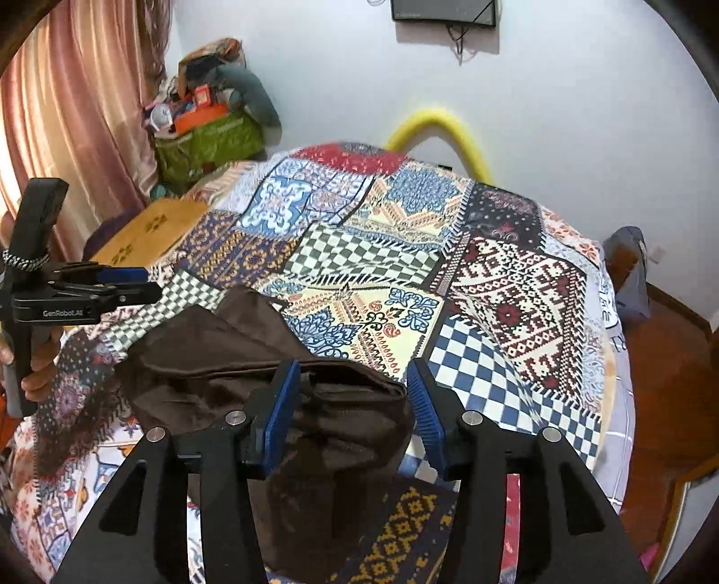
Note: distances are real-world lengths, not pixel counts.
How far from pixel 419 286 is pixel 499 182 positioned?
3.489 ft

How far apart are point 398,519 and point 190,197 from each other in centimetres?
95.5

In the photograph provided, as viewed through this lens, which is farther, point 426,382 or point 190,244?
point 190,244

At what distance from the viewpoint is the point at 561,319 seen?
11.26 inches

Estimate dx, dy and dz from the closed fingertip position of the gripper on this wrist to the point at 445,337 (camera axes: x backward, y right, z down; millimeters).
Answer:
(-100, 81, -3)

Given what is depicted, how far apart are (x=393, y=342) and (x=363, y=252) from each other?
7.39 inches

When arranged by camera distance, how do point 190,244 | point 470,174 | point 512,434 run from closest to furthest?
1. point 512,434
2. point 190,244
3. point 470,174

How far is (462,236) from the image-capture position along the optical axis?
0.40 metres

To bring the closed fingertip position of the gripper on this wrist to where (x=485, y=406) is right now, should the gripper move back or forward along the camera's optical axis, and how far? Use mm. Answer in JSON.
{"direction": "forward", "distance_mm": 50}

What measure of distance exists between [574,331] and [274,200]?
537mm

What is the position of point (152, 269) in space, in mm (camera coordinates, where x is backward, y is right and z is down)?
(-437, -383, -55)

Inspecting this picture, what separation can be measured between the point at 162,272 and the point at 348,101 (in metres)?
1.13

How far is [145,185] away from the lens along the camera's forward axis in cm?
124.2

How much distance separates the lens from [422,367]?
0.11 m

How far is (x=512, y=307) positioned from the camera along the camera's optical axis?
0.31 meters

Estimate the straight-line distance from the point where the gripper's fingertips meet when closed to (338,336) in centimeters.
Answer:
12.5

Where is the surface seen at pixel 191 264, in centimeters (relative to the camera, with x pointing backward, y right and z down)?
(-43.7, -28.4, -6.0)

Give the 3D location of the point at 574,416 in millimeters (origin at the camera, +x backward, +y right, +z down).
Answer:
(-208, 244, 129)

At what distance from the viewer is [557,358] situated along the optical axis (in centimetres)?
25.8

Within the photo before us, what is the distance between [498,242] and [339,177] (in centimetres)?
31.8

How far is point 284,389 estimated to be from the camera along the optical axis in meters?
0.10

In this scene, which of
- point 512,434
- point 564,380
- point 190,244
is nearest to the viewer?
point 512,434

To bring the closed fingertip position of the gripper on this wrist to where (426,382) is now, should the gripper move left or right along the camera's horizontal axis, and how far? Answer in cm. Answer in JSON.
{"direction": "right", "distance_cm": 2.7}

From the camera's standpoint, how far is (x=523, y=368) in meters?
0.26

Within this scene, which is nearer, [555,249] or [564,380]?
[564,380]

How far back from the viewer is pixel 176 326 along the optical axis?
0.22m

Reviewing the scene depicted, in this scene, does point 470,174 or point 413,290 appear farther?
point 470,174
